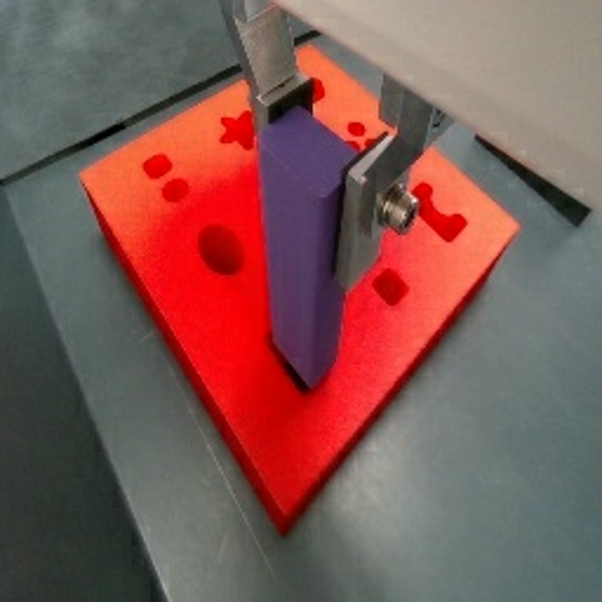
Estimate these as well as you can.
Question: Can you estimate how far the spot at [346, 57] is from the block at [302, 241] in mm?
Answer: It's about 381 mm.

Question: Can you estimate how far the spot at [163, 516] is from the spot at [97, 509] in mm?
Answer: It's about 38 mm.

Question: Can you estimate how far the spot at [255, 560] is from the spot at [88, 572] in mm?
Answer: It's about 87 mm.

